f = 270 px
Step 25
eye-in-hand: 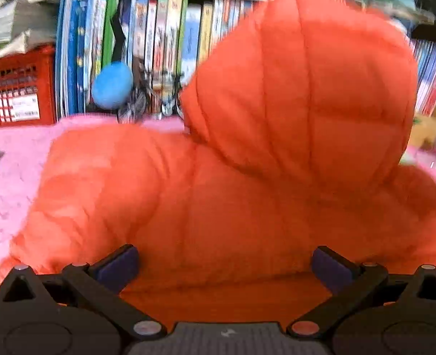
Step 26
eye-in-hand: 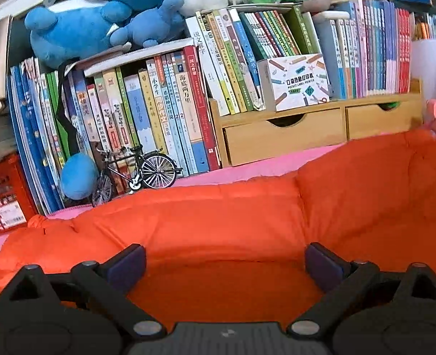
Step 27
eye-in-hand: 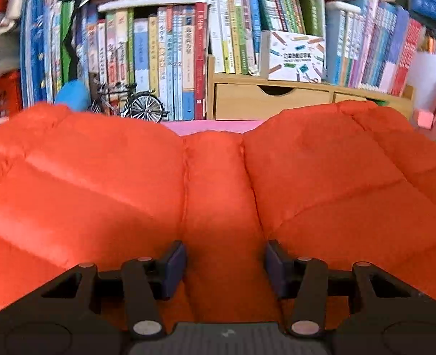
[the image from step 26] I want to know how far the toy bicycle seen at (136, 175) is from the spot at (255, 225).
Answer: 13.2 in
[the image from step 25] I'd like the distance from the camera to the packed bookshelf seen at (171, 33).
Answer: 16.2 in
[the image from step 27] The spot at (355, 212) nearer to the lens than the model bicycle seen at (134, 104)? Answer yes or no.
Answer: yes
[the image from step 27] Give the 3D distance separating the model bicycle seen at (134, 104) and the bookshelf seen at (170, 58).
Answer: 4.2 in
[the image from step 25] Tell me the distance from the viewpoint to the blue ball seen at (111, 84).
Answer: 14.8 in
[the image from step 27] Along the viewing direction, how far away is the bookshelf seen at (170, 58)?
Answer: 18.0 in
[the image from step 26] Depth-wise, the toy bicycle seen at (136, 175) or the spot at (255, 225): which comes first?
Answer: the spot at (255, 225)
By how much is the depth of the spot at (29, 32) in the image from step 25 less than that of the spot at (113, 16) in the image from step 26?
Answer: 3.4 in
